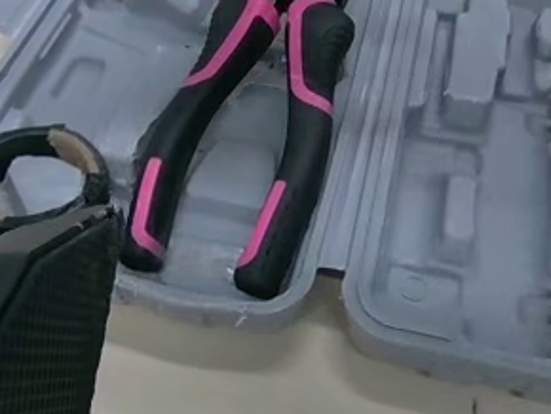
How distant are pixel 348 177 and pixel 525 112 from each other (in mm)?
72

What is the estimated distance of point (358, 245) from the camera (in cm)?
20.9

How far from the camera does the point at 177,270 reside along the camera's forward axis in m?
0.217

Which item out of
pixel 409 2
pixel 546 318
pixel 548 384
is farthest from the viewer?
pixel 409 2

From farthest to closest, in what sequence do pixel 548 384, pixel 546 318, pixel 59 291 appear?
1. pixel 546 318
2. pixel 548 384
3. pixel 59 291

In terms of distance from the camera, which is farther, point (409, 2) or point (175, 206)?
point (409, 2)

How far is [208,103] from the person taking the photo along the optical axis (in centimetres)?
23.4

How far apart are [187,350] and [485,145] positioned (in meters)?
0.116

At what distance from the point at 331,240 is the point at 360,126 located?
46mm

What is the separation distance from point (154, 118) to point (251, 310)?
3.19 inches

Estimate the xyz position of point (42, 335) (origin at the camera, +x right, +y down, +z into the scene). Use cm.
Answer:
(-2.3, 1.2, 7.5)

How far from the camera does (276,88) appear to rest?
10.31 inches

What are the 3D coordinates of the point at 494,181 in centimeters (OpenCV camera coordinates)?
(7.0, -0.8, 23.4)

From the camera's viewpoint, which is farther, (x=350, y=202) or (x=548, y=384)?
(x=350, y=202)

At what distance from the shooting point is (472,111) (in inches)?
9.67

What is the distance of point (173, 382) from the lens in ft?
0.663

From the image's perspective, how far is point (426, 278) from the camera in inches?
8.27

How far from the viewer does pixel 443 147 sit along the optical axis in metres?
0.241

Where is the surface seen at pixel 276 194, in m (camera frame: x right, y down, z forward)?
(0.000, -0.004, 0.211)

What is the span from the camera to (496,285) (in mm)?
212

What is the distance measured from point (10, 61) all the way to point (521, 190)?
173 millimetres

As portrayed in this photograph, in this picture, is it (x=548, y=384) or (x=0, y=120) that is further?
(x=0, y=120)

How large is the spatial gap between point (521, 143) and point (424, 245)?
0.057 m
